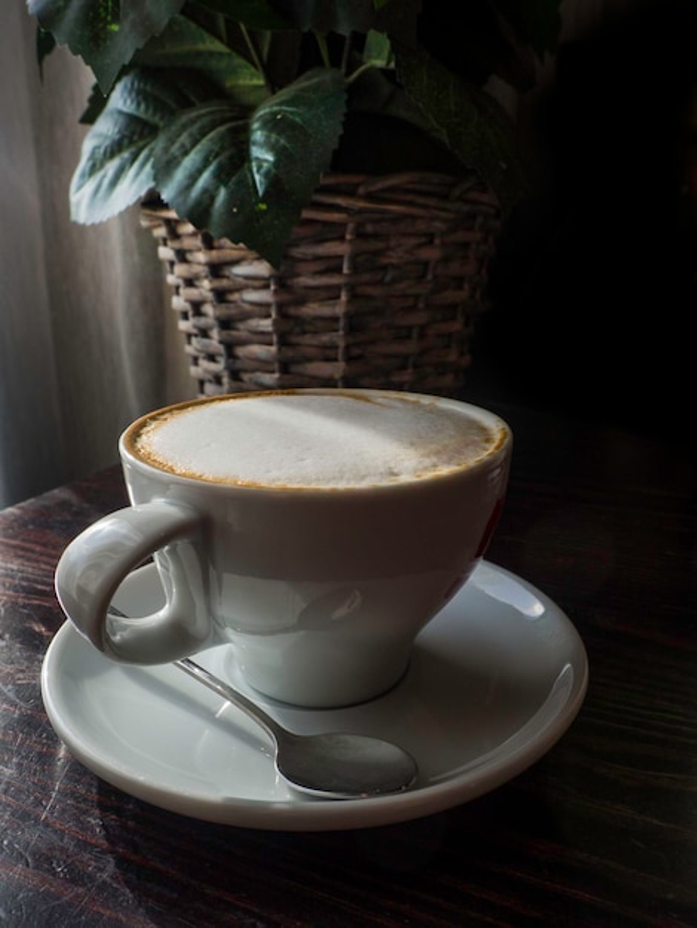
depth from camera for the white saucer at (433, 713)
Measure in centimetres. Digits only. 35.3
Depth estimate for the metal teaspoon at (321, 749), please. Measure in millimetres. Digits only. 327
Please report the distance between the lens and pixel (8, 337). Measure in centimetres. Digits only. 69.1
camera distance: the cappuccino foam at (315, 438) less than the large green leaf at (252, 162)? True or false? True.
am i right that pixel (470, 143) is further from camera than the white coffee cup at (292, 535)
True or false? True.
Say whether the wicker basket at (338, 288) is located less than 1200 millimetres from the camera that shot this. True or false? True.
